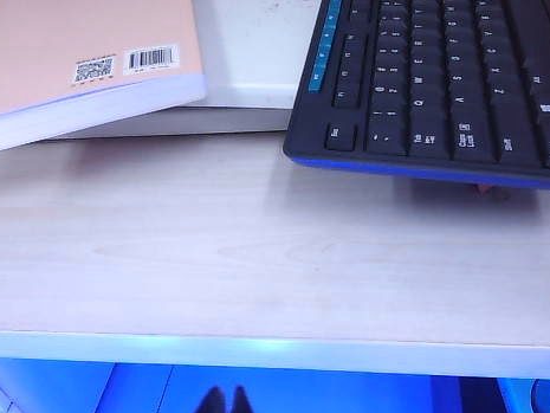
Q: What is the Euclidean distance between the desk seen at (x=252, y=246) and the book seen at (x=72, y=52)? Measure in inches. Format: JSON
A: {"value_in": 7.0}
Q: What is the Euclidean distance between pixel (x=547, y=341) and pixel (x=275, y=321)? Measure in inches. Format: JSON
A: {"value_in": 4.8}
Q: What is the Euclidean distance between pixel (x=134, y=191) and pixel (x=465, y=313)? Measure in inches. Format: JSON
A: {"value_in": 8.6}
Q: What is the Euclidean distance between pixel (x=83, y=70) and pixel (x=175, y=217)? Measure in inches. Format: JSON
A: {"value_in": 4.2}
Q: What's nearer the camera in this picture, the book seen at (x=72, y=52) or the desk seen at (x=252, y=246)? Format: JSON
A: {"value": "desk"}
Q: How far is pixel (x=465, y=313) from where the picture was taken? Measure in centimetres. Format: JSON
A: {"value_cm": 25.0}
